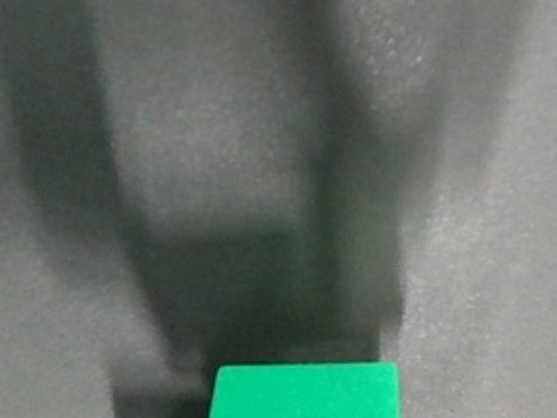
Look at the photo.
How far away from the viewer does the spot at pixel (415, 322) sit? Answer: 6.5 in
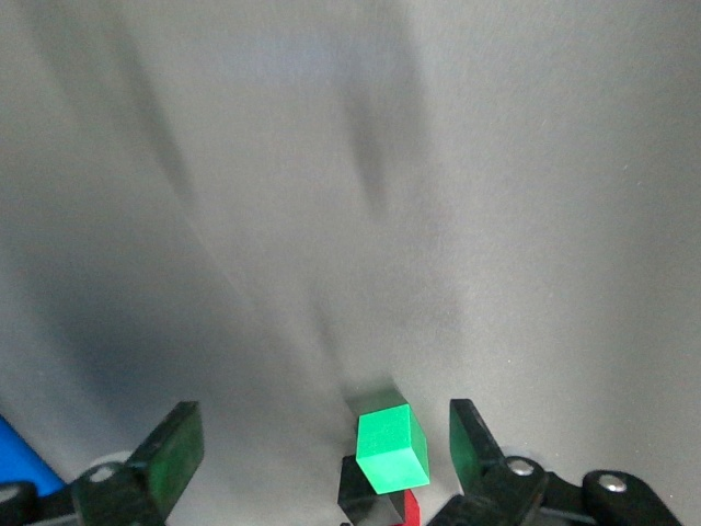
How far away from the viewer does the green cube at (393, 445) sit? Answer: 9.5 in
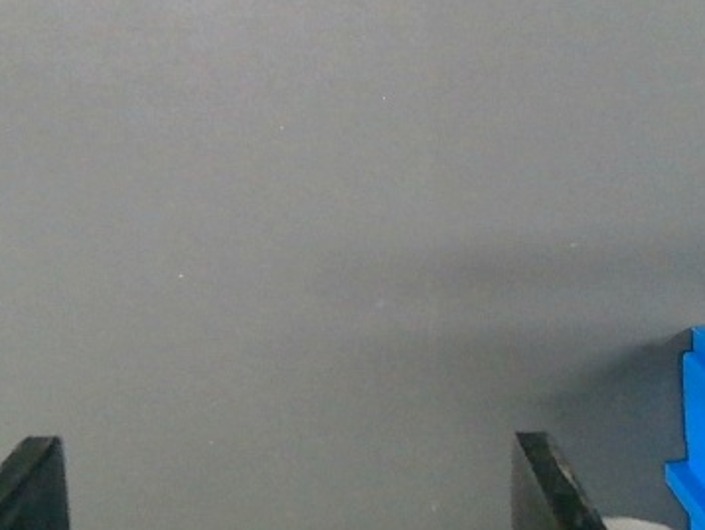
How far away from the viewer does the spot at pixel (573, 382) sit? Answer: 24.7 in
